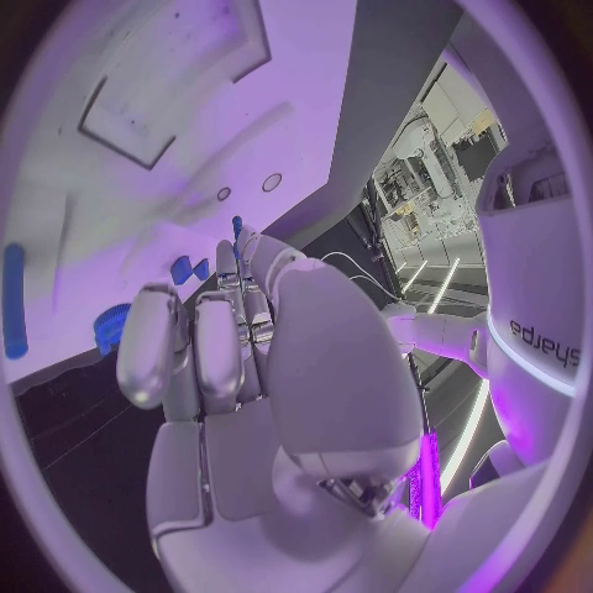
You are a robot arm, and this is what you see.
(1) Is it the case that the surface at (379, 262) lies farther from the camera than the surface at (314, 200)?
A) Yes
B) No
Solution: A
(2) More than 30 cm between the camera and the surface at (321, 234)?
A) Yes
B) No
Solution: A
(3) Looking at this photo, what's the depth of the surface at (171, 166)?
A) 3.6 cm
B) 28.8 cm
C) 7.2 cm
D) 14.4 cm
Solution: C
(4) Which is farther out, the surface at (267, 152) or the surface at (214, 153)?
A) the surface at (214, 153)
B) the surface at (267, 152)
Solution: B
(5) What's the range from the camera to the surface at (294, 122)?
A) 10.2 cm
B) 4.7 cm
Solution: A
(6) I need the actual distance from the surface at (314, 200) to the surface at (294, 122), not the on-screen one.
A) 11.1 cm
B) 18.7 cm
Solution: B
(7) Taking depth into account, what's the distance between the surface at (171, 166) and the surface at (214, 153)?
A) 1.6 cm
B) 2.8 cm
Solution: B
